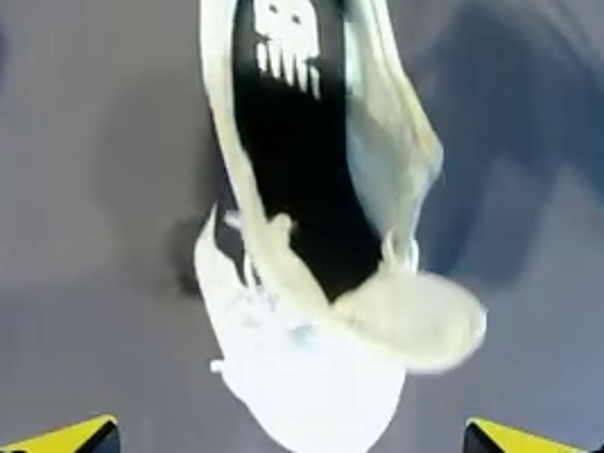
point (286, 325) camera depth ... 209 millimeters
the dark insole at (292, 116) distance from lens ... 233 millimeters
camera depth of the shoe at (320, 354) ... 212 millimeters
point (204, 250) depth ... 263 millimeters
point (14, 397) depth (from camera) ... 269 millimeters
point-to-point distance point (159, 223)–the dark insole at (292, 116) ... 99 millimeters
